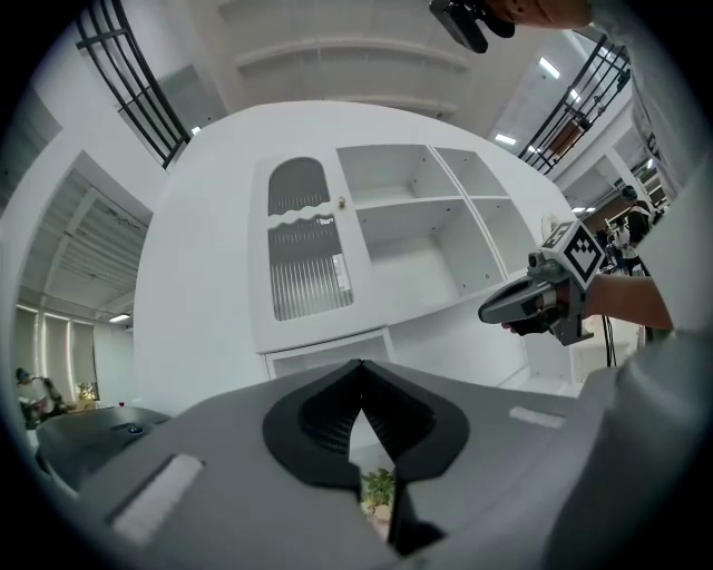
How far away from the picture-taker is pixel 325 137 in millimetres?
845

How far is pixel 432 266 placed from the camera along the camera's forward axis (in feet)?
2.195

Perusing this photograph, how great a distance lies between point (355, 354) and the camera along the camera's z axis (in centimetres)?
57.4

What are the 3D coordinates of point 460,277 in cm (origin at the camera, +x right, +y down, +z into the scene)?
(40.4, -2.0, 60.7)

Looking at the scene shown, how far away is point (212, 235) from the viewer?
648mm

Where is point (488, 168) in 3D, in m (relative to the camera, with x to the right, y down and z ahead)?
(0.590, -0.521, 0.562)

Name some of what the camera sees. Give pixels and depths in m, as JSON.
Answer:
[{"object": "small knob", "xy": [341, 203], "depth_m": 0.410}]

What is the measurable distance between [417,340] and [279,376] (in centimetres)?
47.7

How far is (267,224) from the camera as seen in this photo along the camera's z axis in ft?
1.322

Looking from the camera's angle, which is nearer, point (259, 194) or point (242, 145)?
point (259, 194)

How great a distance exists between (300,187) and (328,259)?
257mm

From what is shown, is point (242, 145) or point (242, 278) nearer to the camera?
point (242, 278)

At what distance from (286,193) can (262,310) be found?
0.338 m

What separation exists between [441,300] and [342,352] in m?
0.435

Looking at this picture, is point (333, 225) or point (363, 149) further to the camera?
point (363, 149)

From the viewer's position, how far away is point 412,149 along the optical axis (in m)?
0.575

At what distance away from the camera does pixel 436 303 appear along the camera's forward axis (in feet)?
2.059

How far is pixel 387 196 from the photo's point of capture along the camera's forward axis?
2.449ft
